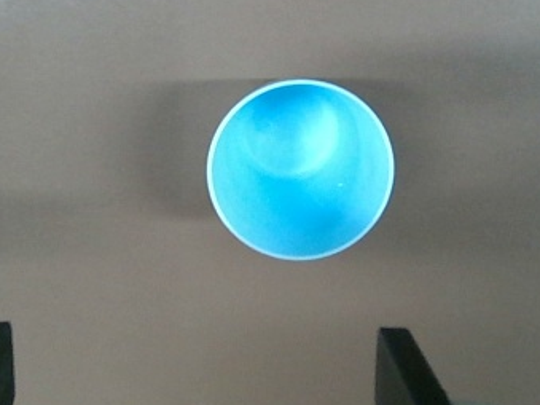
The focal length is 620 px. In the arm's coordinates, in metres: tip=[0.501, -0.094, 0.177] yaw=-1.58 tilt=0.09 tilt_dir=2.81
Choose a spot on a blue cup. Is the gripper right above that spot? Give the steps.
Blue cup: at (301, 163)
Where the gripper would land: (225, 182)
Offset right in the picture ≈ 0.042 m
Offset up in the picture ≈ 0.010 m
Picture right, in the arm's axes = (cos(yaw), sin(yaw)) = (cos(-1.58), sin(-1.58)) = (-0.009, -1.000)
Picture up, in the arm's axes = (-sin(yaw), cos(yaw)) = (1.000, -0.009)
Move = offset right × picture right + offset up × picture up = 0.042 × (-0.009, -1.000) + 0.010 × (1.000, -0.009) = (0.010, -0.042) m
Goal = tip + move = (0.501, -0.094) + (0.010, -0.042) = (0.511, -0.136) m
Length of the move = √(0.010² + (-0.042)²) = 0.043 m
Lined up (within 0.02 m)? 0.043 ≥ 0.02, so no
